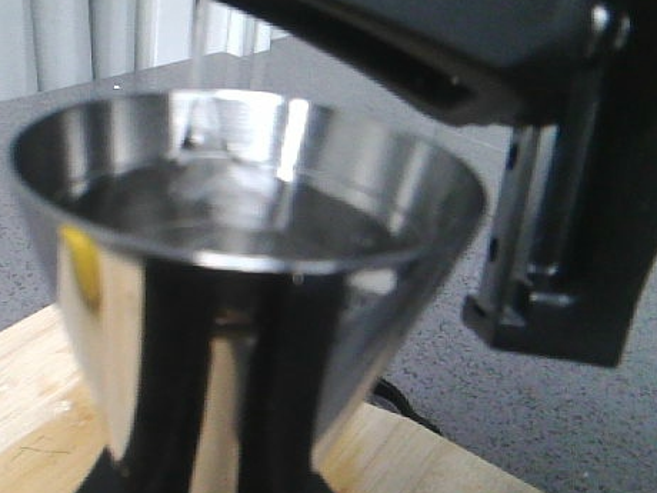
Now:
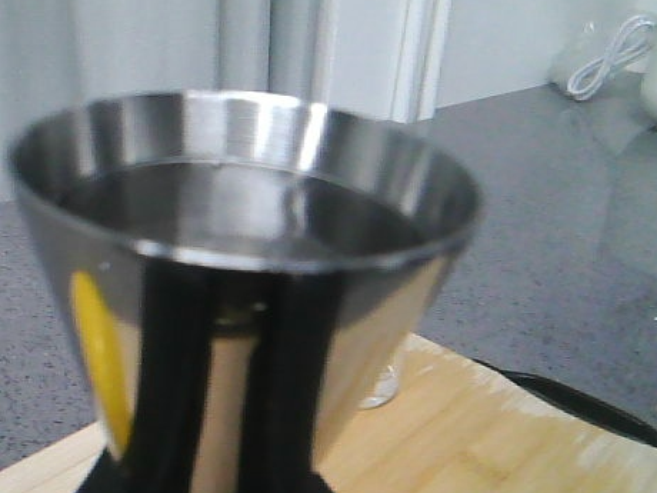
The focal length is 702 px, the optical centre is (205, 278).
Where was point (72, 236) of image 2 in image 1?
moved
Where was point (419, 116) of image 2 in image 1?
[255, 47]
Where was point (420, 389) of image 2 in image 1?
hidden
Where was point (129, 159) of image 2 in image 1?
moved
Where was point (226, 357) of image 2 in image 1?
moved
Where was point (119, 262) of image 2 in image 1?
moved
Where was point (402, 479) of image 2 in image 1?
hidden
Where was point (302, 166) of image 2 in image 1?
moved
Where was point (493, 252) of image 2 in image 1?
hidden
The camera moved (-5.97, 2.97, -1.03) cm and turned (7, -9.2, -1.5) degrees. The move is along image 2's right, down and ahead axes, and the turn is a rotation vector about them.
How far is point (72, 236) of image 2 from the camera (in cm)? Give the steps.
Match in image 1: it moved, so can't triangulate
Depth by eye ≈ 6.0 cm
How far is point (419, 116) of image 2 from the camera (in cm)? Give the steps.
Match in image 1: (255, 47)
Lens distortion: small
Without the rotation = (255, 47) rotated by (-7, 9.2, 1.5) degrees = (372, 137)
Shift in x = 372 - 419 = -47 px
Pixels from centre = 372 - 205 = 167 px
Depth = (focal length × move right - pixels from centre × move ahead) / shift = (702 × (-5.97) - 167 × (-1.03)) / (-47) = (-4190.94 - (-172.01)) / (-47) = -4018.93 / (-47) = 85.5 cm
